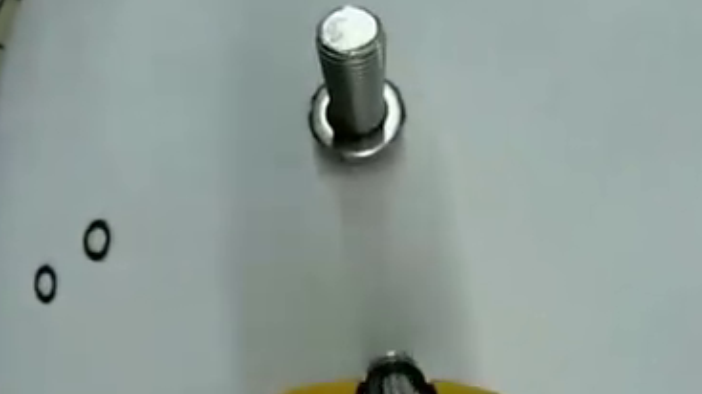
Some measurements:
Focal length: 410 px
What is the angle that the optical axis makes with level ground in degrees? 74
